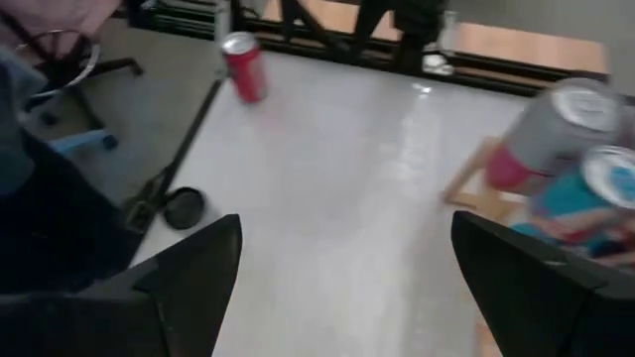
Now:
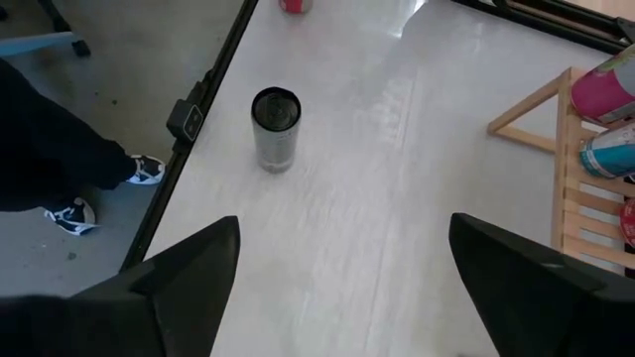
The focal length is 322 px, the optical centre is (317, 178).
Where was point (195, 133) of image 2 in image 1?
[146, 225]
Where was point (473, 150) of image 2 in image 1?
[427, 221]
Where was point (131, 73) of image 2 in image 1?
[150, 159]
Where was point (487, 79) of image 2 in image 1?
[440, 147]
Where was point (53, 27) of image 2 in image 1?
[89, 126]
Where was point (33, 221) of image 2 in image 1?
hidden
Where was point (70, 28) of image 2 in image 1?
[103, 126]
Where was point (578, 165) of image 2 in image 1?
hidden
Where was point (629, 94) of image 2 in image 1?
[526, 169]
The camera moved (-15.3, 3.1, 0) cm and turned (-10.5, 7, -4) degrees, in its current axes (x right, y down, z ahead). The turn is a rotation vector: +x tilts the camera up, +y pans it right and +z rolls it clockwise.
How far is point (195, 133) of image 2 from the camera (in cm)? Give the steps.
Same point in image 1: (146, 225)
Lens distortion: small
With the camera's turn undone = (146, 225) rotated by (10.5, -7, 4) degrees = (92, 153)
Disparity in x = 92 − 195 = -103 px
Pixels from centre = 92 − 317 = -225 px
Depth = (focal length × move right − pixels from centre × move ahead) ÷ disparity = (322 × (-15.3) − (-225) × 0) ÷ (-103) = (-4926.6 − 0) ÷ (-103) = -4926.6 ÷ (-103) = 47.8 cm
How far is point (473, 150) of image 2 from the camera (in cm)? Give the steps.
Same point in image 1: (427, 221)
Lens distortion: small
With the camera's turn undone = (427, 221) rotated by (10.5, -7, 4) degrees = (383, 167)
Disparity in x = 383 − 473 = -90 px
Pixels from centre = 383 − 317 = 66 px
Depth = (focal length × move right − pixels from centre × move ahead) ÷ disparity = (322 × (-15.3) − 66 × 0) ÷ (-90) = (-4926.6 − 0) ÷ (-90) = -4926.6 ÷ (-90) = 54.7 cm
